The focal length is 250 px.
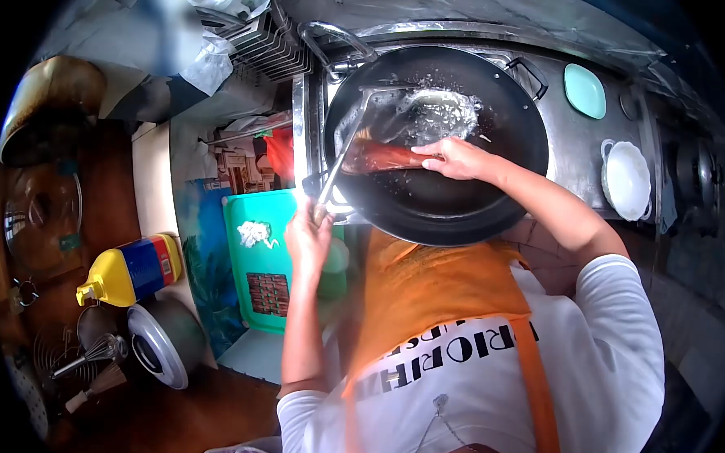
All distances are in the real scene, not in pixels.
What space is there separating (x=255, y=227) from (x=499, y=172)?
65.2cm

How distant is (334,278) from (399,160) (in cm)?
67.4

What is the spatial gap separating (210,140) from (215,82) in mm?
419

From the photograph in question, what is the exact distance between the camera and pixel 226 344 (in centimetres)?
69.5

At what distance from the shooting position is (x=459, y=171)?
1.229 feet

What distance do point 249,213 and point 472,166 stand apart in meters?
0.65

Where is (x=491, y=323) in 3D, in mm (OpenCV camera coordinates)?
(119, 88, 198)

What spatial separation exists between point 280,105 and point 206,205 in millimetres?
373

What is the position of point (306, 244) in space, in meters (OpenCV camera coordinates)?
(-0.085, 0.026, 0.373)

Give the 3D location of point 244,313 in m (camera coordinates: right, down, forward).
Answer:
(-0.425, 0.303, 0.791)

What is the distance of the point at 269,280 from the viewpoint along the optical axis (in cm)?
76.0

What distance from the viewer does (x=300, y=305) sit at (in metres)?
0.37

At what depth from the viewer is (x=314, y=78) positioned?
1.726 feet

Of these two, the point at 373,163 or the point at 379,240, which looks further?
the point at 379,240

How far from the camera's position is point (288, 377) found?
0.34m

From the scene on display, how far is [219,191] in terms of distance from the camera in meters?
0.73

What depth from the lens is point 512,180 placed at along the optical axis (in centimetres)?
31.6

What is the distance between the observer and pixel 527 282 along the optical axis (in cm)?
32.4

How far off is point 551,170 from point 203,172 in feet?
3.11
